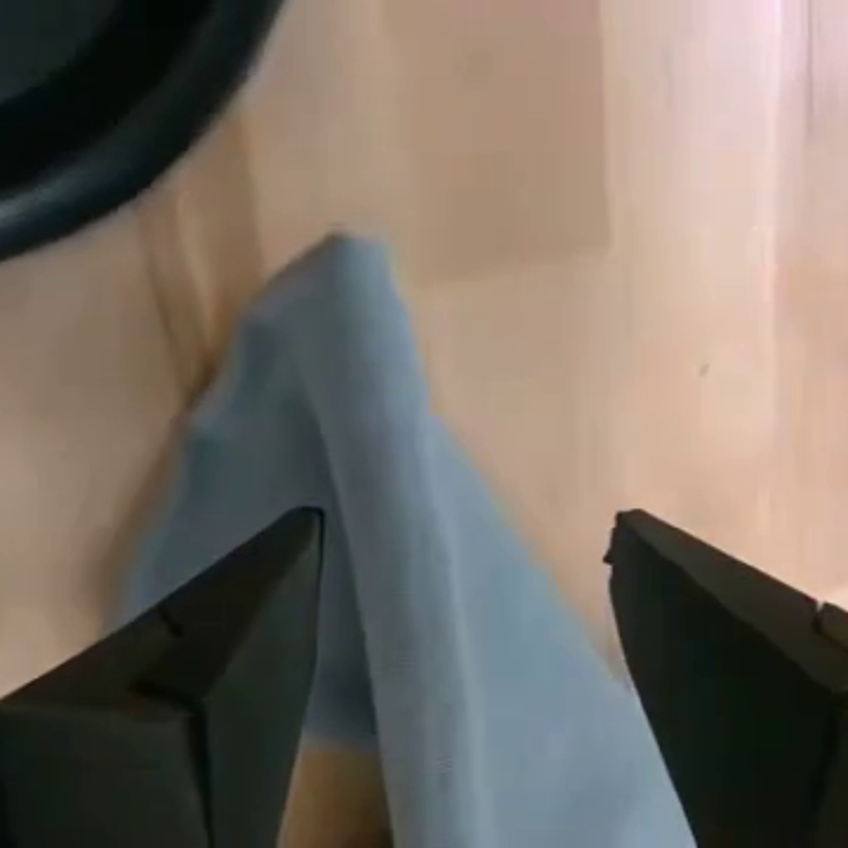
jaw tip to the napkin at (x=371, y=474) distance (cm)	6.2
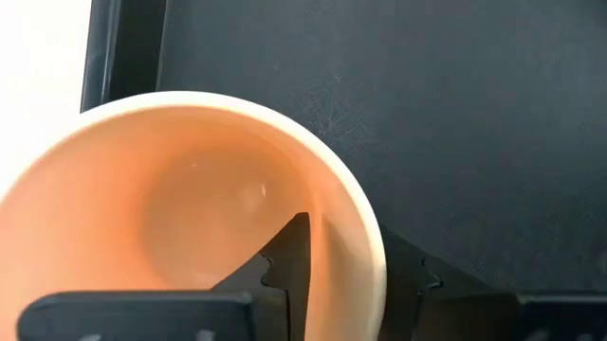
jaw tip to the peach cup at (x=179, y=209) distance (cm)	6.9
